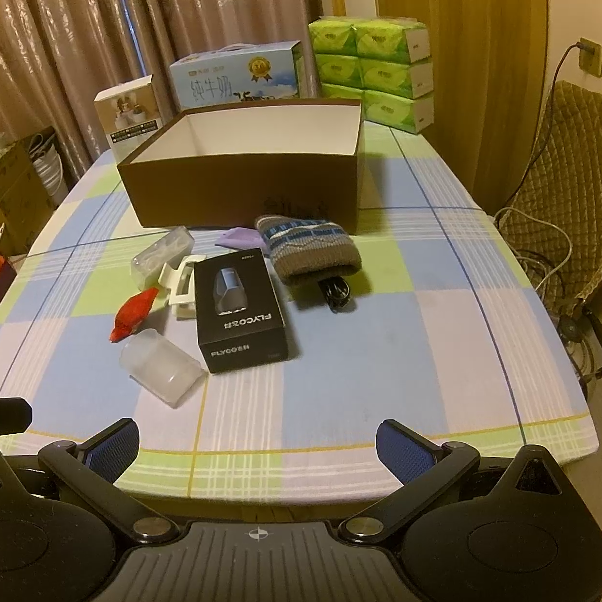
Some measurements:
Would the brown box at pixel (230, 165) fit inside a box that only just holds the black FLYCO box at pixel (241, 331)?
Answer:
no
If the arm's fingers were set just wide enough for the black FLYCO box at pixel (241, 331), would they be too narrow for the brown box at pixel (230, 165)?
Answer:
yes
